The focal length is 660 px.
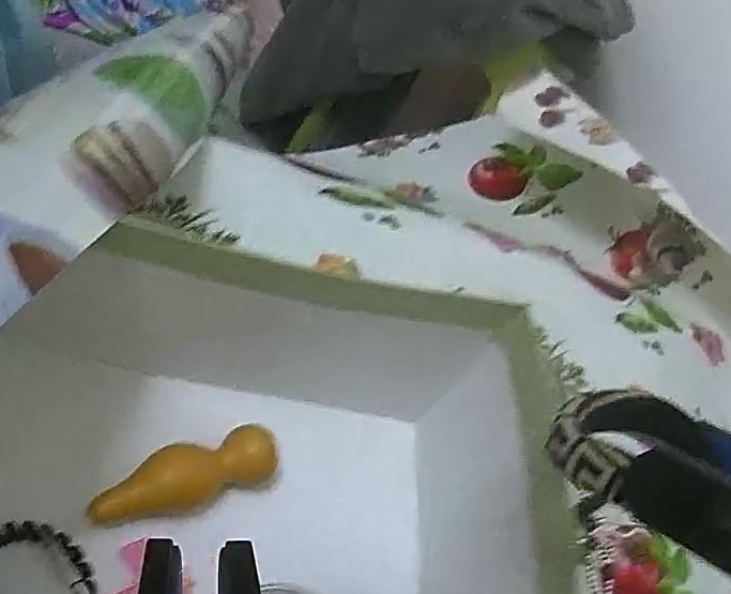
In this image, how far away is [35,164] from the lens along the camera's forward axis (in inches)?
8.08

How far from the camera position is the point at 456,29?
2.272 ft

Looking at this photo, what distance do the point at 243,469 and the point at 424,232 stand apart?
22.1 cm

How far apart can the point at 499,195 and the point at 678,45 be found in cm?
41.4

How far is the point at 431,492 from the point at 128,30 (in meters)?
1.068

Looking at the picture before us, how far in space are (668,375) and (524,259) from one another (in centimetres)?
15.2

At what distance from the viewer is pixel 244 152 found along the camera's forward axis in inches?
16.51

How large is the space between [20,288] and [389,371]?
0.563 feet

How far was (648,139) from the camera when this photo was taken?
2.865 ft

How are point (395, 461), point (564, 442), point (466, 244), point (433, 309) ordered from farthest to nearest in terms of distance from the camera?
point (466, 244)
point (395, 461)
point (433, 309)
point (564, 442)

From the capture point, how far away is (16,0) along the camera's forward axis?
422mm

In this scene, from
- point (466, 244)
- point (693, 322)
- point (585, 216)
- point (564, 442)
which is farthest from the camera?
point (585, 216)

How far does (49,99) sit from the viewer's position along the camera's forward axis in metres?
0.267

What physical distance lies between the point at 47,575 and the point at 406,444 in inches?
7.26

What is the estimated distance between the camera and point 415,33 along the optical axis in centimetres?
72.0

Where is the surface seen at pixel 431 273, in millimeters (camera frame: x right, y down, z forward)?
(42, -15, 414)

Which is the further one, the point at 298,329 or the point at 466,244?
the point at 466,244

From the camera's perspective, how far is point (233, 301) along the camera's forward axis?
0.247 m

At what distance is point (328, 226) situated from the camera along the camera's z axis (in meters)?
0.402

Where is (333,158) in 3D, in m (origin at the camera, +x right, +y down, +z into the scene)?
(-0.034, -0.164, 0.779)

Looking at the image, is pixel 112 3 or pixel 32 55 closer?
pixel 32 55

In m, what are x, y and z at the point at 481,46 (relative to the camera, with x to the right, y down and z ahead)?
(0.140, -0.277, 0.695)

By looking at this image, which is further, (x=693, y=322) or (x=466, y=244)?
(x=693, y=322)
